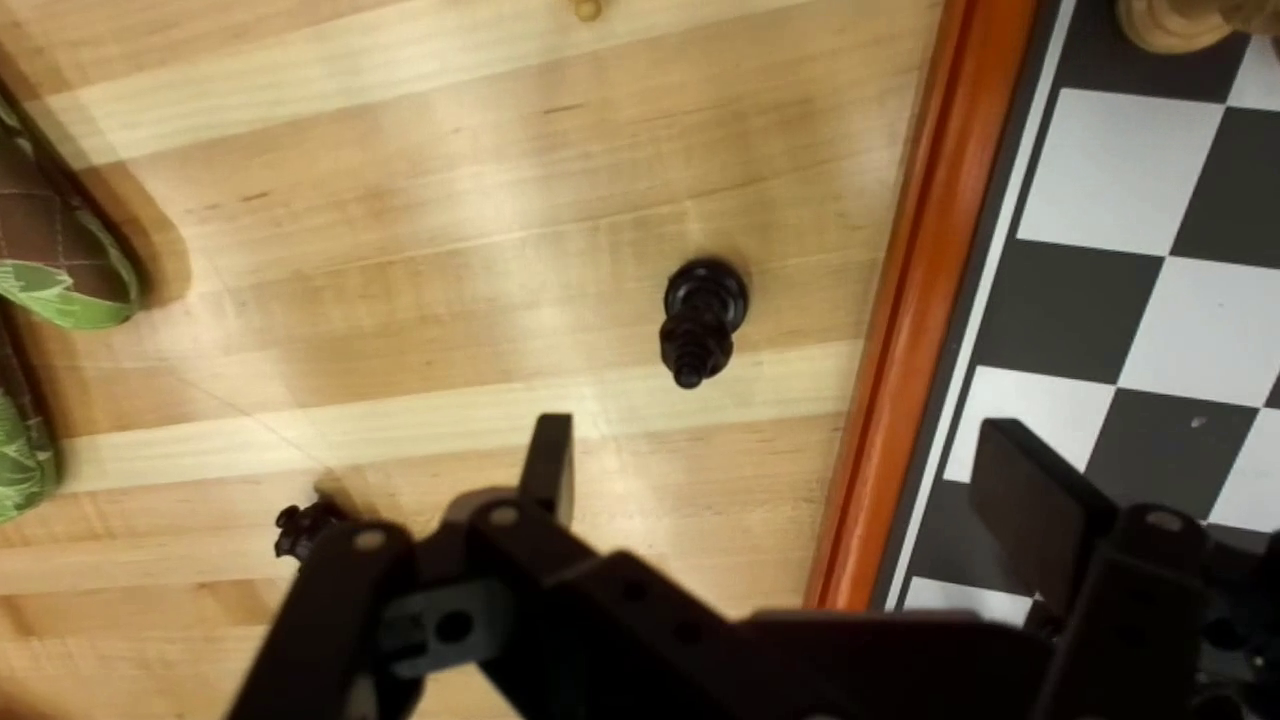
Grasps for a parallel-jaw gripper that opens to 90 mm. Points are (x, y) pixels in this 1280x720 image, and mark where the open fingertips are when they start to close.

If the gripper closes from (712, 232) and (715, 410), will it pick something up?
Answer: Yes

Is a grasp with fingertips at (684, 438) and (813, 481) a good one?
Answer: No

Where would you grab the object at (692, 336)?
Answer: [[632, 303], [767, 347]]

